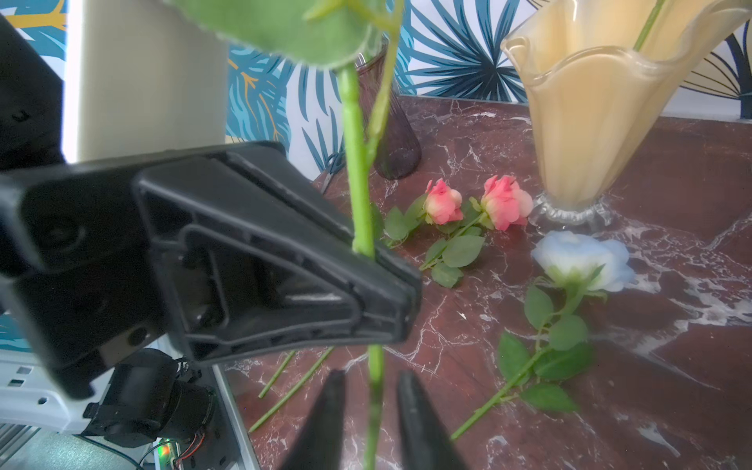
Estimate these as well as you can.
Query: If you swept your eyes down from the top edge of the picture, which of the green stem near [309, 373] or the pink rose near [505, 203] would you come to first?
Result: The pink rose.
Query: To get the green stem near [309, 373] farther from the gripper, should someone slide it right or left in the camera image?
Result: Left.
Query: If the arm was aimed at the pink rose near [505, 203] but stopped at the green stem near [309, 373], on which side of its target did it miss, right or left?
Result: Left.
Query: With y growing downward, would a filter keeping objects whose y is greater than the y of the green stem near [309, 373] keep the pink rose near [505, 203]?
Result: No.
